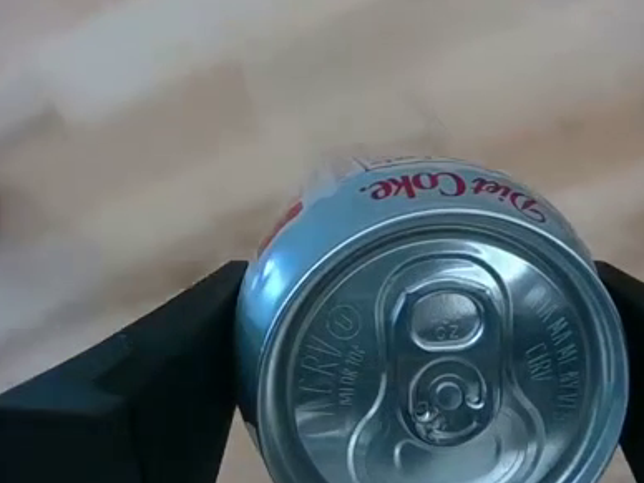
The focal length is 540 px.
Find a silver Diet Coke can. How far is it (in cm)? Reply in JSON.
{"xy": [432, 352], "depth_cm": 8.1}
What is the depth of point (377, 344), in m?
0.080
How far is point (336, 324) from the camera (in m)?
0.079
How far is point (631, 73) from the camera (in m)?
0.283
